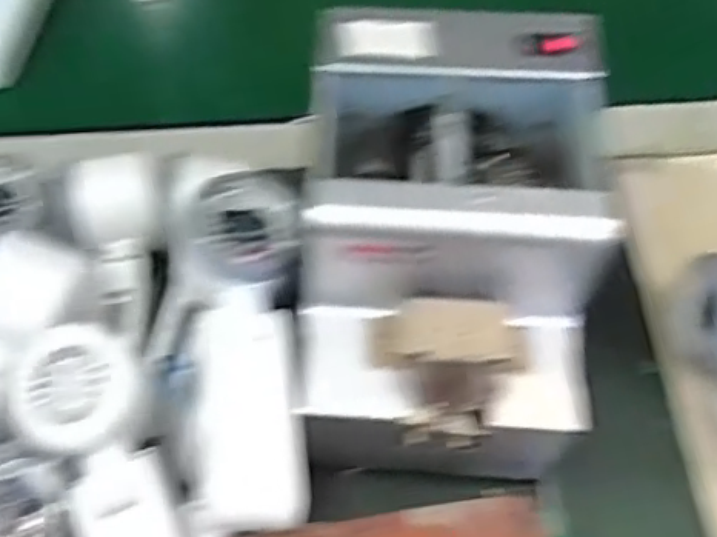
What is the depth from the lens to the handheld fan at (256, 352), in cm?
40.5
